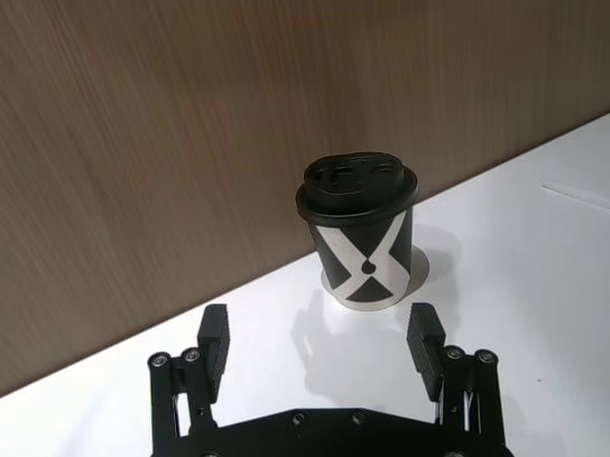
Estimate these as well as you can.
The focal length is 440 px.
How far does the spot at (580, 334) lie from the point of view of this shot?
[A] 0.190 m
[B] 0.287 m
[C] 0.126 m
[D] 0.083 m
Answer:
[B]
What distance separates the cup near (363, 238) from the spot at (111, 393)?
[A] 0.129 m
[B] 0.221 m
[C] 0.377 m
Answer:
[B]
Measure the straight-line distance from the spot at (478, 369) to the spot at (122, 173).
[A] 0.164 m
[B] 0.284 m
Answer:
[B]
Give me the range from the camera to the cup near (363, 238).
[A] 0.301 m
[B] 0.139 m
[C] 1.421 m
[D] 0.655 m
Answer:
[A]
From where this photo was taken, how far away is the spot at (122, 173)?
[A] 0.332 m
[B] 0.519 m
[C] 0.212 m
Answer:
[A]
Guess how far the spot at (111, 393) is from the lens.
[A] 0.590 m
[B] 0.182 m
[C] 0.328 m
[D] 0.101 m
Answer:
[C]
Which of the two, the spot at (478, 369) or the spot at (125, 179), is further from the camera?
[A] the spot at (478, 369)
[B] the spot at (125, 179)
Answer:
[B]
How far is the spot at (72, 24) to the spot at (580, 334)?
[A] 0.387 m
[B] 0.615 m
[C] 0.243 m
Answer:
[A]
